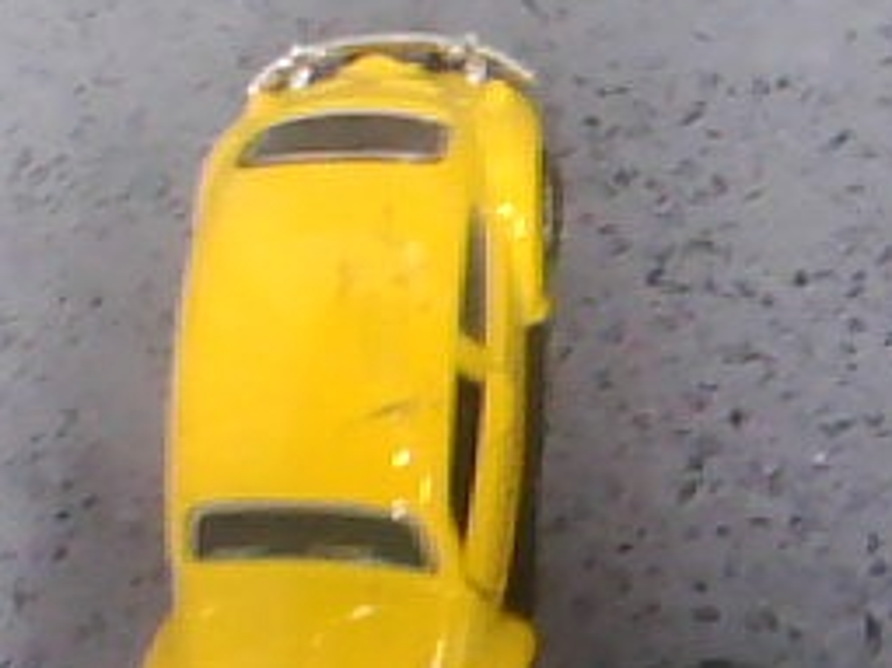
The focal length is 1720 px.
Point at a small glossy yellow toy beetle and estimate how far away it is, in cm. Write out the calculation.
Pixel: (344, 648)
Endpoints: (168, 441), (532, 464)
Size in the image = sqrt((532 - 168)^2 + (464 - 441)^2) = 365 px
True size: about 4.5 cm
Depth = focal length * true size / size in the image = 1720 * 4.5 / 365 = 21.2 cm
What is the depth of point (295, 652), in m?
0.201
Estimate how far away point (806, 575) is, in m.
0.214
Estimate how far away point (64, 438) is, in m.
0.245
